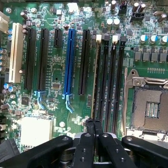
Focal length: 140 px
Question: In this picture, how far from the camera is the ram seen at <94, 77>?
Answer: 18.9 centimeters.

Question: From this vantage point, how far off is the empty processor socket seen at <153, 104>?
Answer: Roughly 18.1 centimeters.

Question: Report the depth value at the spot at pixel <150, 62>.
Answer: Approximately 18.2 centimeters.

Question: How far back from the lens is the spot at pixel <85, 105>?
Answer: Roughly 19.4 centimeters.

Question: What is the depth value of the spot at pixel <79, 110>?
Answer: It's 19.6 centimeters away.

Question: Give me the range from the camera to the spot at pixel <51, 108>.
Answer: The camera is 20.2 centimeters from the spot at pixel <51, 108>.

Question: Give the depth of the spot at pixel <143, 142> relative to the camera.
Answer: Somewhere near 9.8 centimeters.

